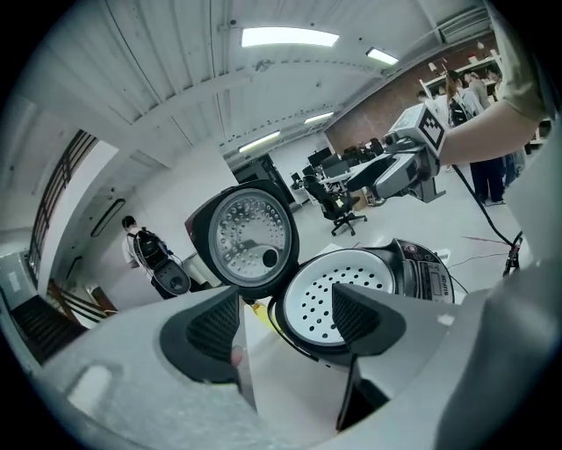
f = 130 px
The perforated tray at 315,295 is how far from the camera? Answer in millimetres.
303
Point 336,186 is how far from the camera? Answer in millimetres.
3290
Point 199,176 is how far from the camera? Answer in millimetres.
2260
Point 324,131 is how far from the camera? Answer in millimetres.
5379
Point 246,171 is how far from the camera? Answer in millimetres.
4717
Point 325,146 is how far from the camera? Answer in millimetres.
5424
